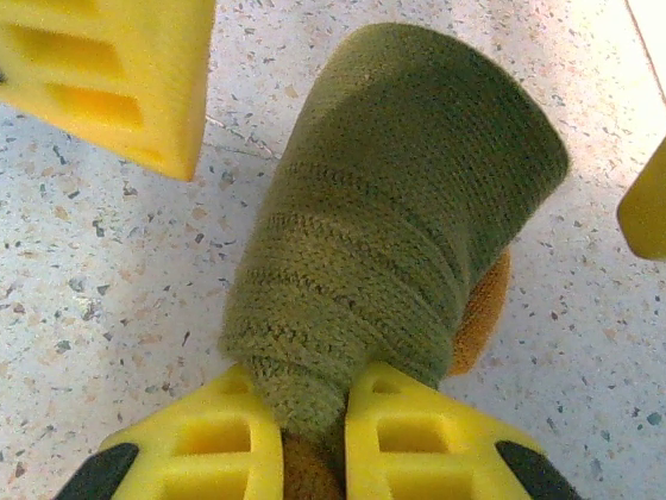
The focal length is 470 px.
In reality, the knit at (420, 160) is 0.047 metres wide.
